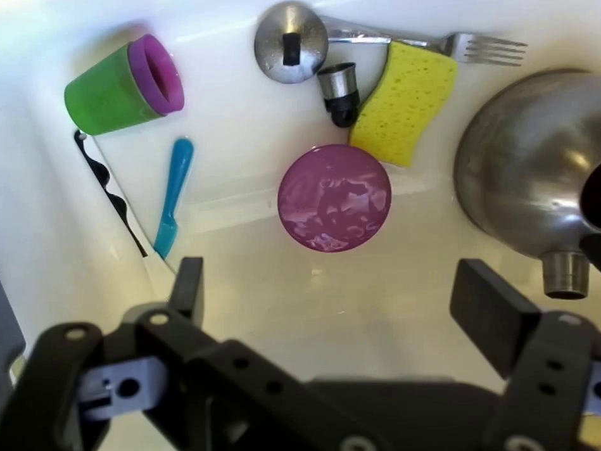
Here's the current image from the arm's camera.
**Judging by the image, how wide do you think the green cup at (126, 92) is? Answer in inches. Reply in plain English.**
To grasp the green cup at (126, 92), the gripper must open about 2.6 in.

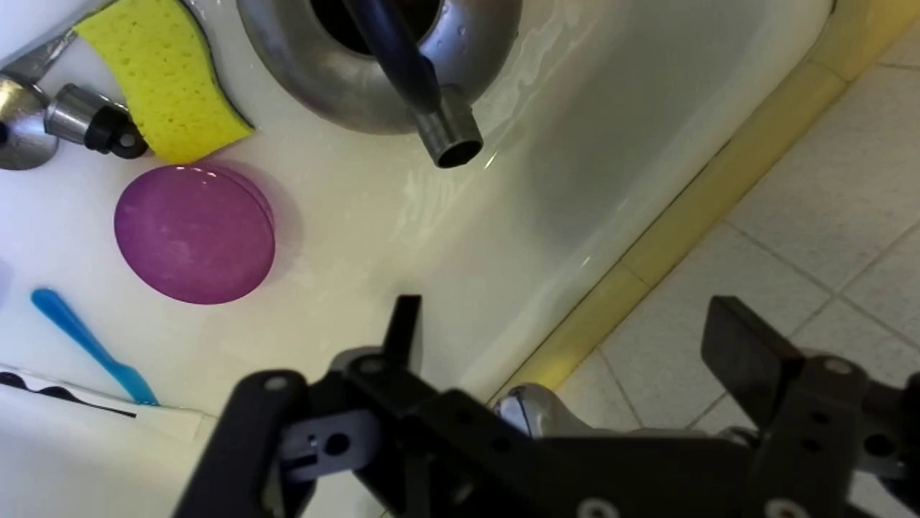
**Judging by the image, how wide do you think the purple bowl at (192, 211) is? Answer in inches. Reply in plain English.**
To grasp the purple bowl at (192, 211), the gripper must open about 4.7 in.

